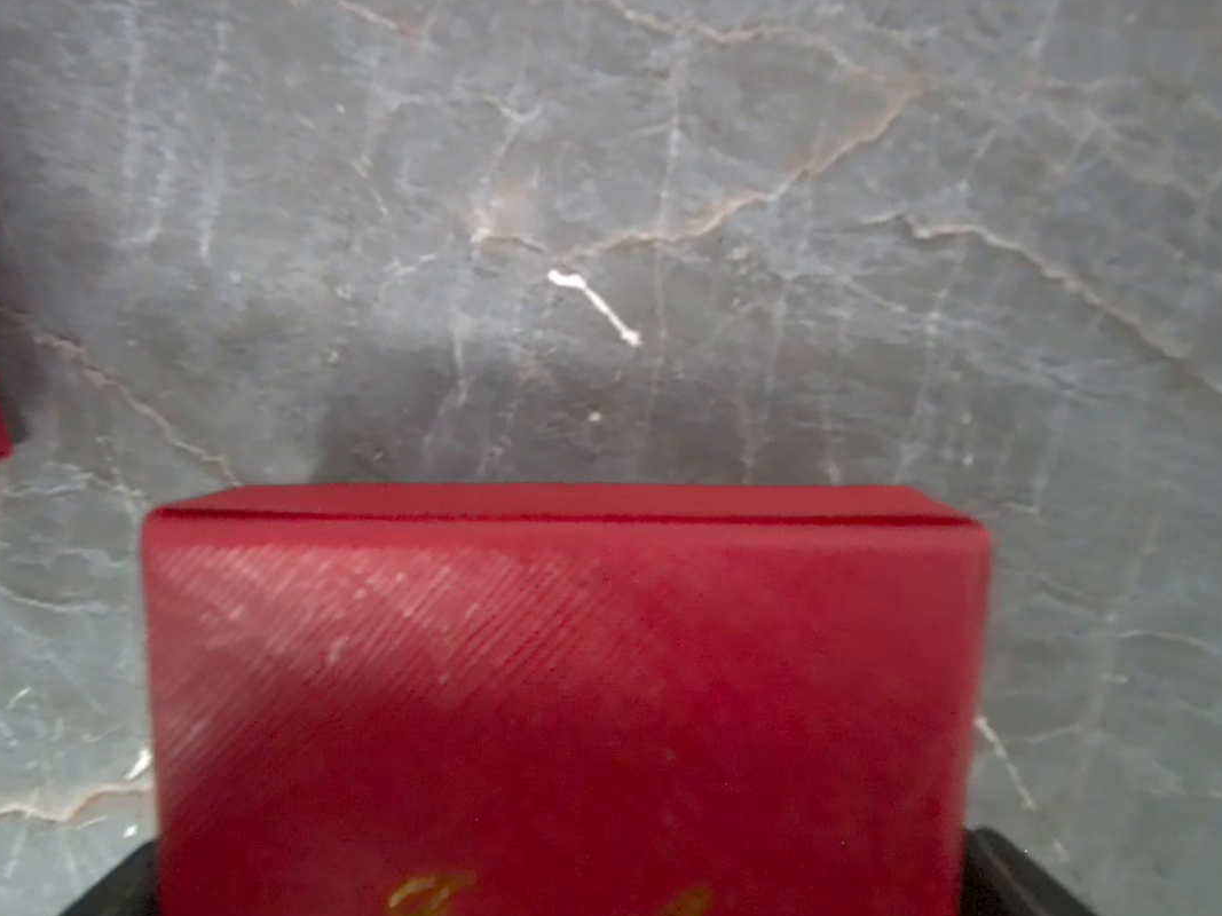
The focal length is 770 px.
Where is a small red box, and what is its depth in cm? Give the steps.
Location: (566, 735)
Edge pixels: (160, 804), (962, 804)
Span in pixels = 962 - 160 = 802 px
Real span ~ 7.9 cm
Distance from the camera = focal length * real span / span in pixels = 770 * 7.9 / 802 = 7.6 cm
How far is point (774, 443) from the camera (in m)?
0.109
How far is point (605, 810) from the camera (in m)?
0.075
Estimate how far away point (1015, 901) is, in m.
0.079
